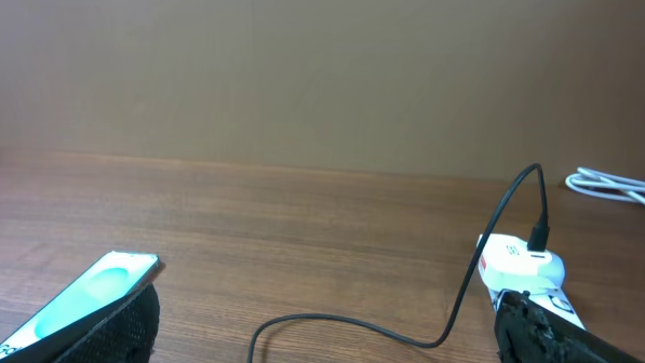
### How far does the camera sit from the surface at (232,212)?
511 millimeters

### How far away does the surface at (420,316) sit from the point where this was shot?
336 millimeters

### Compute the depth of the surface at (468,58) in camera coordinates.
536 millimeters

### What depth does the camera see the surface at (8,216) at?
502 millimeters

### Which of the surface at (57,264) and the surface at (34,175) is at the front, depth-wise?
the surface at (57,264)

